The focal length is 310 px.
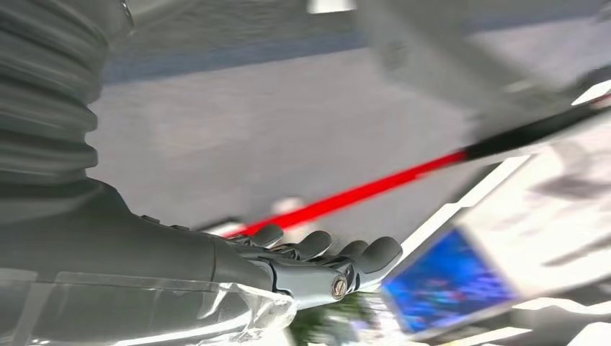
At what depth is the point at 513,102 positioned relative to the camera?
0.771 metres

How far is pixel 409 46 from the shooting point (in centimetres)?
98.2

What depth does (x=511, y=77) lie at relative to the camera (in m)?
0.823
